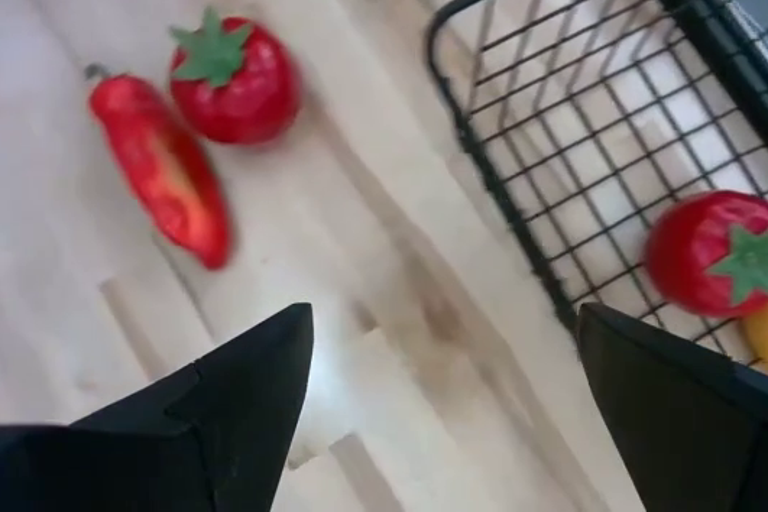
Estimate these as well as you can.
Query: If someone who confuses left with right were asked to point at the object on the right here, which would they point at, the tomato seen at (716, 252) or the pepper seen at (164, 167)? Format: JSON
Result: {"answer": "the pepper"}
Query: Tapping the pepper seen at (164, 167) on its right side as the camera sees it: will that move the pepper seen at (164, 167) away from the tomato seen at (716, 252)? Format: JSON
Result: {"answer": "yes"}
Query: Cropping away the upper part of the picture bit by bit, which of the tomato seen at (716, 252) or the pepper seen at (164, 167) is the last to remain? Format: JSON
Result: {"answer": "the tomato"}
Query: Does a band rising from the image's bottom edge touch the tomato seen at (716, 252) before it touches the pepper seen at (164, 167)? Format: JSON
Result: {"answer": "yes"}
